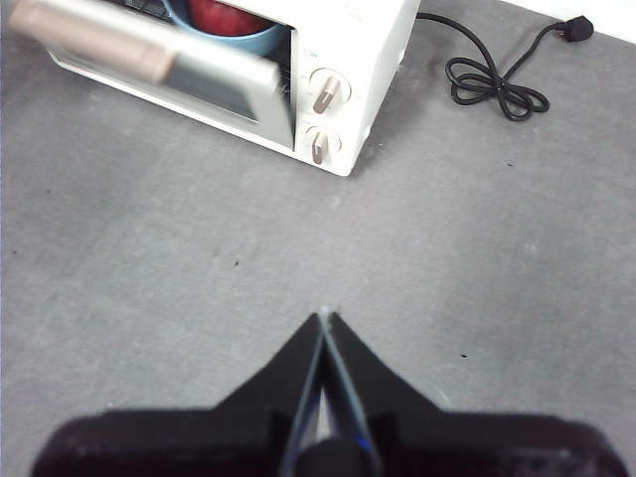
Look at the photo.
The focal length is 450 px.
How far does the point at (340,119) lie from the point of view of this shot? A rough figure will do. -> 16 in
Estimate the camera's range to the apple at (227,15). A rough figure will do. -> 15 in
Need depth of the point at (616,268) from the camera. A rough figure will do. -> 20 in
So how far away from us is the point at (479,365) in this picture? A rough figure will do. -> 18 in
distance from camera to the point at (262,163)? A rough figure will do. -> 21 in
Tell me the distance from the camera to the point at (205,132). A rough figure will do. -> 21 in
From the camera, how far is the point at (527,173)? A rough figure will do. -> 22 in
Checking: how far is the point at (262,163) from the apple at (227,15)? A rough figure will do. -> 7 in
